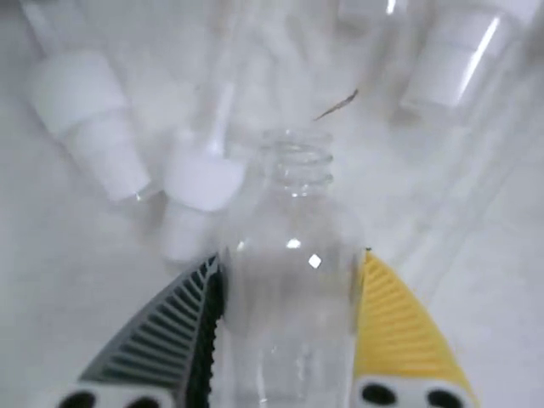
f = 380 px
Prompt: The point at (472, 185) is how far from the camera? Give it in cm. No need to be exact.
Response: 13cm

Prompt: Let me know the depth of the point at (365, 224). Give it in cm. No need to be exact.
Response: 13cm

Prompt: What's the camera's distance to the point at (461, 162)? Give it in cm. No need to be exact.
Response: 13cm

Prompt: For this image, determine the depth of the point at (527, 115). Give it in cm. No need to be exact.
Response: 12cm

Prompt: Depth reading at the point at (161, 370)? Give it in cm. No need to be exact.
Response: 9cm

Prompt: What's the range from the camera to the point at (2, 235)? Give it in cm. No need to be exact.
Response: 14cm

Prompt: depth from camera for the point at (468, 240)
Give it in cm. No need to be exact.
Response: 13cm

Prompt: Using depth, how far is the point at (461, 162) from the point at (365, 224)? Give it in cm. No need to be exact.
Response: 4cm

